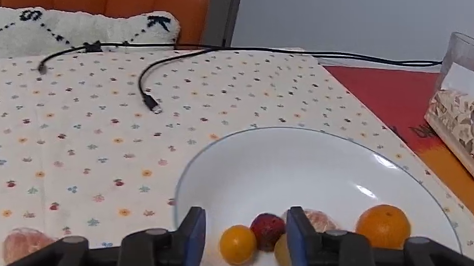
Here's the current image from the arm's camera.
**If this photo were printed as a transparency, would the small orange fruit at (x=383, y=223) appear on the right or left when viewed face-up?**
right

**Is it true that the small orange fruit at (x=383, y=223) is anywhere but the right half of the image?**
no

